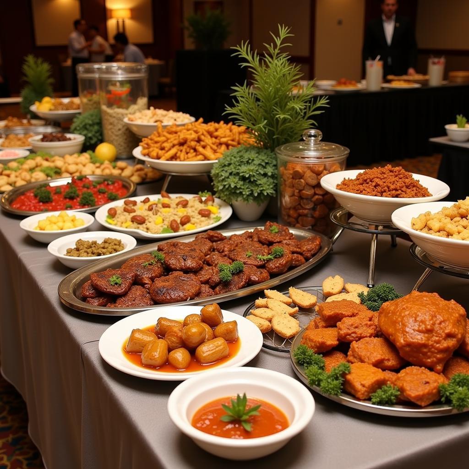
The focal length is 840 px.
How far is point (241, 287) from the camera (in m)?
1.577
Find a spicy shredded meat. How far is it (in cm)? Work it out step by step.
Position in the image: (384, 183)
Endpoints: (337, 184), (428, 190)
Apparent size = √((428 − 337)² + (190 − 184)²) = 91 px
Actual size ≈ 17.9 cm
Distance = focal length × actual size / apparent size = 840 × 17.9 / 91 = 165.2 cm
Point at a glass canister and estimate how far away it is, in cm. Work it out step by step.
Position in the image: (307, 180)
Endpoints: (302, 227), (313, 129)
Apparent size = √((313 − 302)² + (227 − 129)²) = 99 px
Actual size ≈ 21.8 cm
Distance = focal length × actual size / apparent size = 840 × 21.8 / 99 = 185.0 cm
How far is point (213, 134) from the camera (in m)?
2.242
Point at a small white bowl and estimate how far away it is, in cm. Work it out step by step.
Position in the image: (253, 389)
Endpoints: (168, 409), (314, 407)
Apparent size = √((314 − 168)² + (409 − 407)²) = 146 px
Actual size ≈ 21.5 cm
Distance = focal length × actual size / apparent size = 840 × 21.5 / 146 = 123.7 cm
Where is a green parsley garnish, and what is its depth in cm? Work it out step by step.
Position in the image: (240, 411)
Endpoints: (221, 406), (258, 414)
Apparent size = √((258 − 221)² + (414 − 406)²) = 38 px
Actual size ≈ 5.4 cm
Distance = focal length × actual size / apparent size = 840 × 5.4 / 38 = 119.4 cm
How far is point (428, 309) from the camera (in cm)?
127.8
